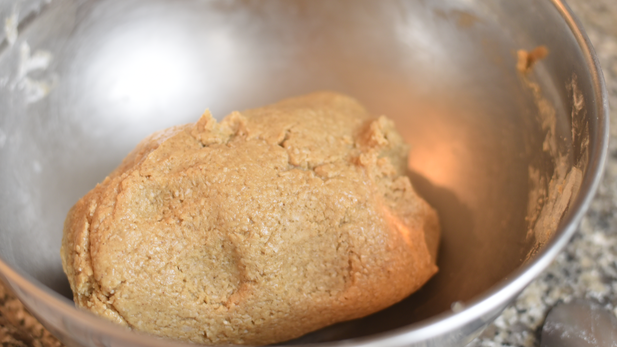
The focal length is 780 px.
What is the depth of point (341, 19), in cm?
38.6
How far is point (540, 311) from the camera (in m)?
0.315
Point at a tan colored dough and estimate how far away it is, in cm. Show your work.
Position in the image: (253, 225)
Endpoints: (64, 259), (420, 198)
Apparent size = √((420 − 64)² + (259 − 198)²) = 361 px
Actual size ≈ 13.5 cm
Depth = focal length × actual size / apparent size = 780 × 13.5 / 361 = 29.2 cm
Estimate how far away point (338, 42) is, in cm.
38.7
